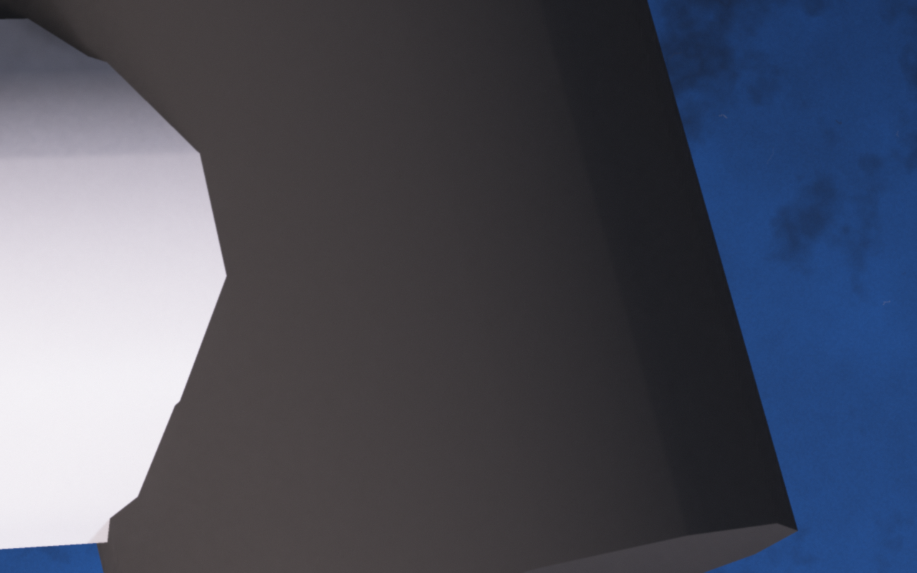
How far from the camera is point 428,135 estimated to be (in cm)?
45.8

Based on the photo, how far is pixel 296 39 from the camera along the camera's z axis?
0.461 meters

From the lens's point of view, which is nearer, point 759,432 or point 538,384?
point 538,384

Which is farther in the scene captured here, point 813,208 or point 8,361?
point 813,208

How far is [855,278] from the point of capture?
2.935ft

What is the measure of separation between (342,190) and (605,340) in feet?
0.145

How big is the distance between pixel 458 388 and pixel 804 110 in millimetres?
468

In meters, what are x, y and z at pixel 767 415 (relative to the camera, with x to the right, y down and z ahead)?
(0.087, 0.036, 0.888)

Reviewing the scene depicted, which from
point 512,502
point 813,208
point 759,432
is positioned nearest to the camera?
point 512,502

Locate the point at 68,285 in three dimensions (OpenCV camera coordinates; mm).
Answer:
(-56, 0, 454)

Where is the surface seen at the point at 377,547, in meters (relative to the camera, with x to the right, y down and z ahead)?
(-0.011, 0.037, 0.447)

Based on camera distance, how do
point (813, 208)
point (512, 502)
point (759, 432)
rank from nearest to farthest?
point (512, 502)
point (759, 432)
point (813, 208)

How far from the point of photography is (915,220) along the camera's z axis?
0.897 metres

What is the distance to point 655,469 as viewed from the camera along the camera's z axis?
0.458 meters

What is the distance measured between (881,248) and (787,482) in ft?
0.238

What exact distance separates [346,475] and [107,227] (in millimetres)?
50

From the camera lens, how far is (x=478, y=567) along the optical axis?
17.58 inches

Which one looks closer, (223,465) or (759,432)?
(223,465)

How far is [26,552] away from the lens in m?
0.883

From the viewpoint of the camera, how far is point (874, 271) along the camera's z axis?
0.895 meters

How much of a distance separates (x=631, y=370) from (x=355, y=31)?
0.064 m

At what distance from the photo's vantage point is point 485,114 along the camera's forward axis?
0.463m

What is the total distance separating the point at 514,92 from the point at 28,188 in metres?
0.073
